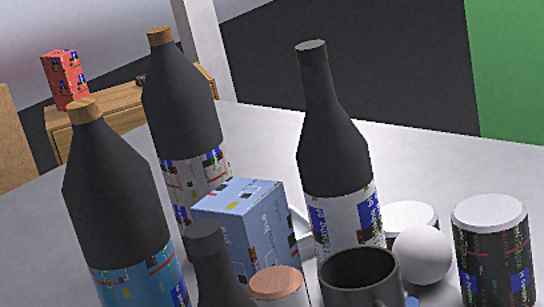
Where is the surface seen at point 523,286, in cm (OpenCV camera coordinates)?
(24.9, 13.2, 79.1)

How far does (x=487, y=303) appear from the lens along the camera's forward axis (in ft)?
2.620

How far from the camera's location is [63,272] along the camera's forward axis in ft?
3.605

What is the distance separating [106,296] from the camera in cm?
76.8

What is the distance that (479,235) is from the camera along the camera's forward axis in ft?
2.519

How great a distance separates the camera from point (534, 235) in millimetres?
935

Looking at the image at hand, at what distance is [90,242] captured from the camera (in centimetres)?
74.2

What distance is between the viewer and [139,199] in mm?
736

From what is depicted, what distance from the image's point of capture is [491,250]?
0.770 metres

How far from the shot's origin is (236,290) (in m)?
0.633
